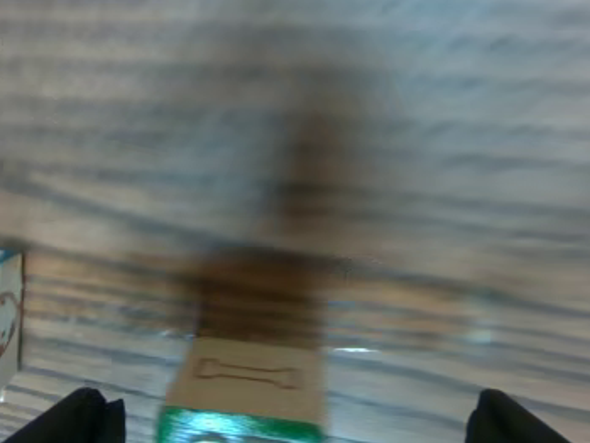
Input: At what distance from the camera does pixel (x=553, y=396) appear?
Output: From the lens, pixel (x=553, y=396) is about 12.4 centimetres away.
Input: At what distance from the camera does pixel (x=75, y=80) appear?
Output: From the lens, pixel (x=75, y=80) is about 11.3 centimetres away.
Input: At what distance from the camera does pixel (x=267, y=426) appear?
Output: From the lens, pixel (x=267, y=426) is about 9.1 centimetres away.
